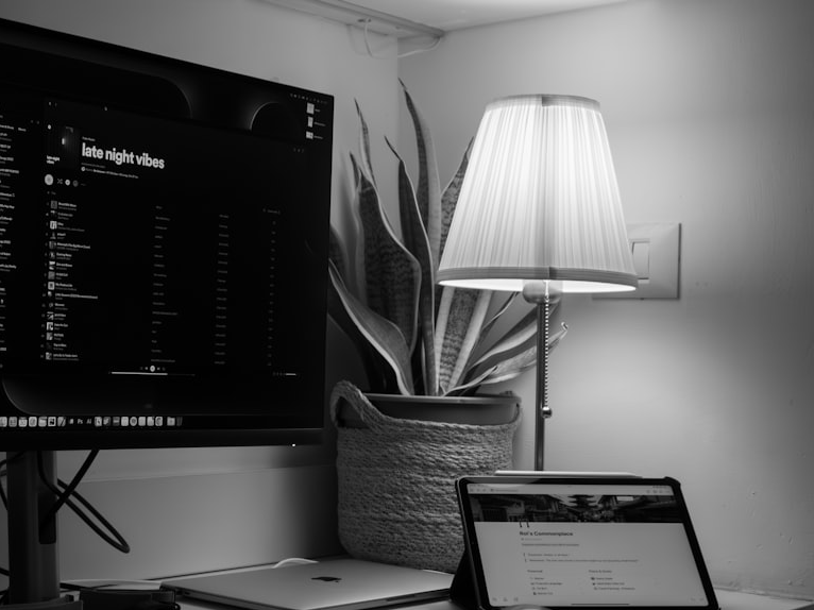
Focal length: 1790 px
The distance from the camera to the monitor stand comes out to 1.60 meters.
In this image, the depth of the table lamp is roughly 1.85 meters.
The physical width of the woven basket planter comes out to 0.20 meters.
